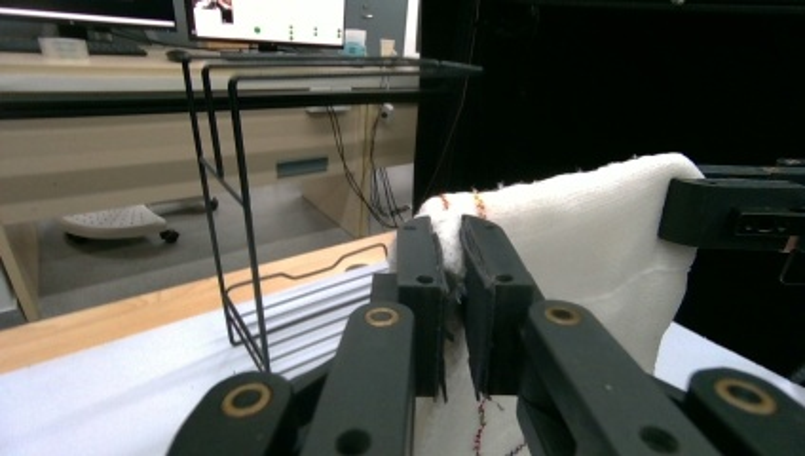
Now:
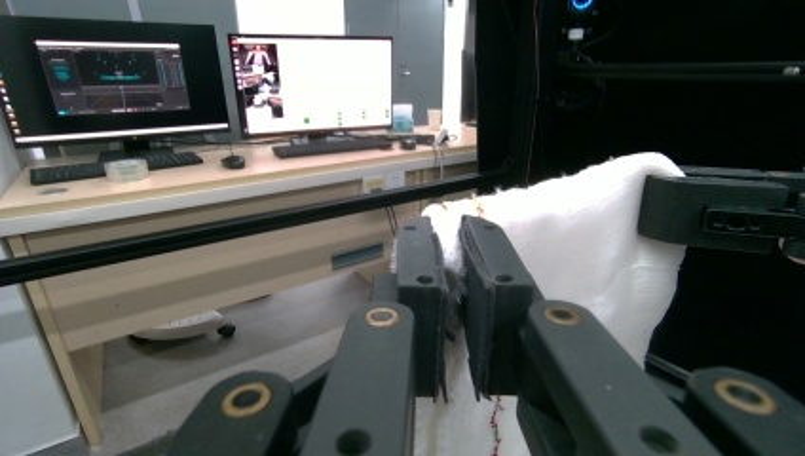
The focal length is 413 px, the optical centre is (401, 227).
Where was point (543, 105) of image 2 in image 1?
[483, 30]
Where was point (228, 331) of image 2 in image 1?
[172, 237]
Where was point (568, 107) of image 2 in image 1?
[505, 34]
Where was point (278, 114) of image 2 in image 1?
[227, 19]
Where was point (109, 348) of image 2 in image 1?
[45, 245]
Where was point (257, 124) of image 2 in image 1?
[205, 27]
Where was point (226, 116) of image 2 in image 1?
[173, 14]
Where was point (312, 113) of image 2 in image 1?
[263, 22]
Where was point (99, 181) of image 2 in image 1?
[33, 56]
